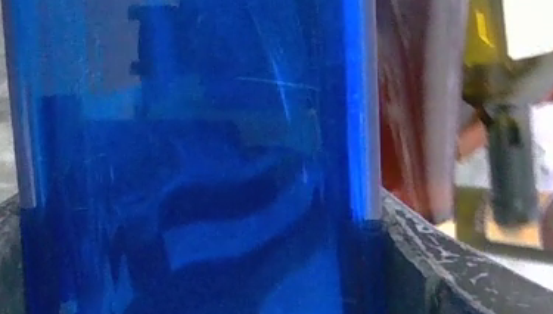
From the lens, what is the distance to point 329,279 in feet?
0.372

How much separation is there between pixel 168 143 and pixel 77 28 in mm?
25

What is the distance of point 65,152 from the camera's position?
108 mm

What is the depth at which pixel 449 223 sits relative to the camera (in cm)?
33.8

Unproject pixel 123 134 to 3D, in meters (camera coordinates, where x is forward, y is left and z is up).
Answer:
(0.108, 0.026, 0.004)

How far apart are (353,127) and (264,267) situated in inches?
1.30

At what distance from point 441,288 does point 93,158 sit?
6.0cm

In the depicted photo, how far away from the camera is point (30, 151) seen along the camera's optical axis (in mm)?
107

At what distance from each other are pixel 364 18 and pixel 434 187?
225 millimetres

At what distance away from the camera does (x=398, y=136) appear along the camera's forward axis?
310mm

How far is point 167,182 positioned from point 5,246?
1.11 inches

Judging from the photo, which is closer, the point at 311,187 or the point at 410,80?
the point at 311,187

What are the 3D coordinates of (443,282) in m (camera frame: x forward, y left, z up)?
(0.089, -0.023, -0.017)

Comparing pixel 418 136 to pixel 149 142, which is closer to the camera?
pixel 149 142

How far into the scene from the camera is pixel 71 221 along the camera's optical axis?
109mm

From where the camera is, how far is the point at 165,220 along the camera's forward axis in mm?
111

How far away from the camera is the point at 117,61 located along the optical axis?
107mm

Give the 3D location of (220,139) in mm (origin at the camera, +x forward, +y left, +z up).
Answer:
(110, 10, 3)

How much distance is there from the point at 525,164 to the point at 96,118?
338 millimetres

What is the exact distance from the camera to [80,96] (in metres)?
0.107
